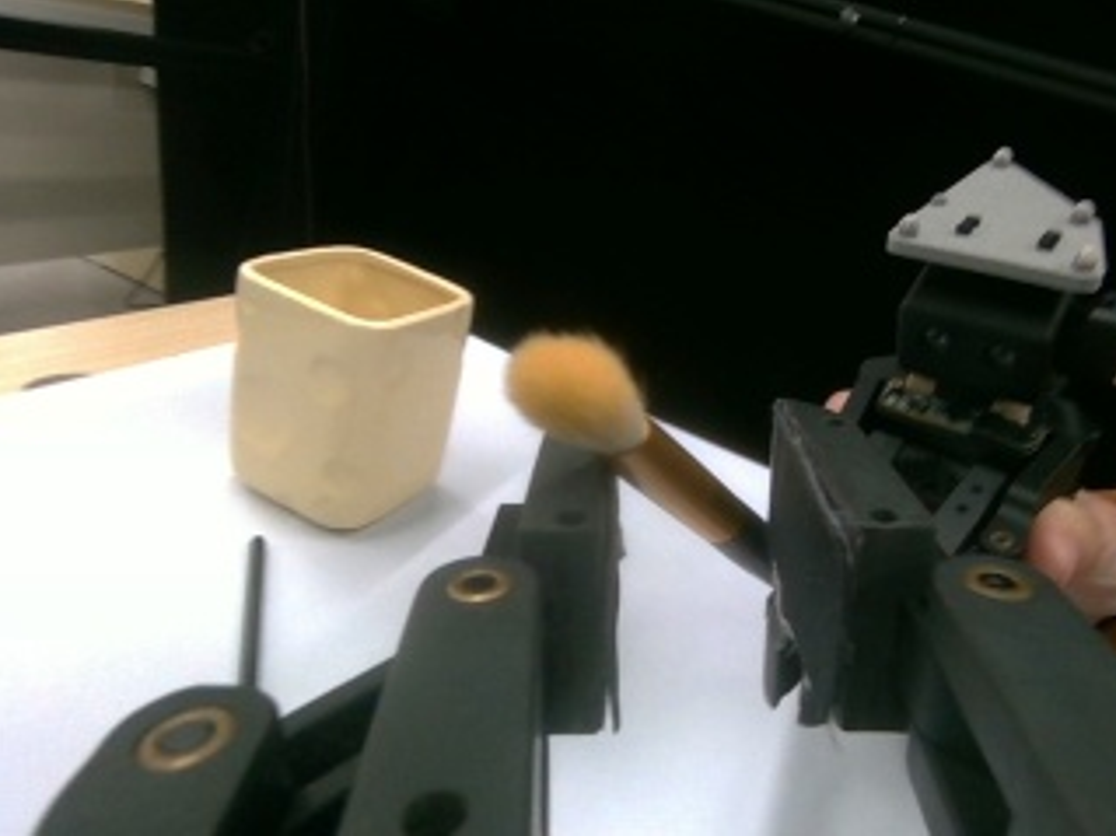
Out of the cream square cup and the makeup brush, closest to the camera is the makeup brush.
